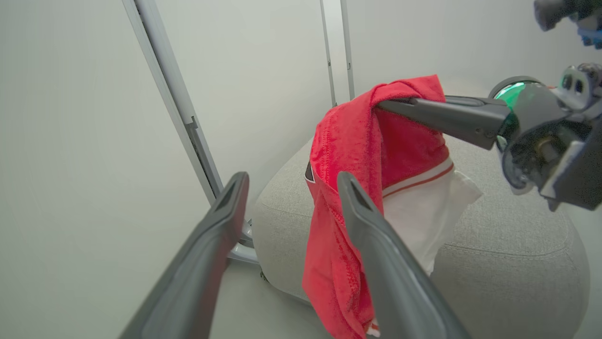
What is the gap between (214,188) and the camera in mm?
694

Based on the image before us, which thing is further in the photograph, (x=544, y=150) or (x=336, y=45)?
(x=336, y=45)

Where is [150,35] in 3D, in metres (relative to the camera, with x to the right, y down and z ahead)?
(-0.341, -0.303, 0.500)

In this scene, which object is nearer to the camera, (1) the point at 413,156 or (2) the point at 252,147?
(1) the point at 413,156

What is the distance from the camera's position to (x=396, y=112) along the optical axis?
0.558ft

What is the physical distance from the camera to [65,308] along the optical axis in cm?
38.4

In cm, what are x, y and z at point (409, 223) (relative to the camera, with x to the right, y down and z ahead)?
(10.2, 5.1, 21.9)

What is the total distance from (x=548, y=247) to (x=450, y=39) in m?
1.159

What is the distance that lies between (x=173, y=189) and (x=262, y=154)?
1.237ft

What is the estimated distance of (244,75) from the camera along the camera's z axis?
77.0 centimetres

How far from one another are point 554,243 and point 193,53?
791 millimetres

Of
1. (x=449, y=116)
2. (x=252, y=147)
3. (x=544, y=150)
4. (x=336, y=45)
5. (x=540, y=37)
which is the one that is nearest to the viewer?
(x=544, y=150)

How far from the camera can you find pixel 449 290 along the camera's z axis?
0.319 m

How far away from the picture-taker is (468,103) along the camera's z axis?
150 millimetres

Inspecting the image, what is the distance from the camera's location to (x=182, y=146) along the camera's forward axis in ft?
1.926

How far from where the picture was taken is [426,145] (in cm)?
18.6

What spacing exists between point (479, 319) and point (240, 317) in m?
0.551

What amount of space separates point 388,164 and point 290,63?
955mm

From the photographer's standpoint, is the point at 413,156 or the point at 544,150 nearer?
the point at 544,150

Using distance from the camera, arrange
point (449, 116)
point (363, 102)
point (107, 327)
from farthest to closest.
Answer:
point (107, 327) → point (363, 102) → point (449, 116)

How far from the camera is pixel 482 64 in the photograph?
3.531ft

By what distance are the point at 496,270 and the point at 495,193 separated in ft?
0.386

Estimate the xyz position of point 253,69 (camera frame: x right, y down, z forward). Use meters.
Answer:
(-0.170, -0.355, 0.807)
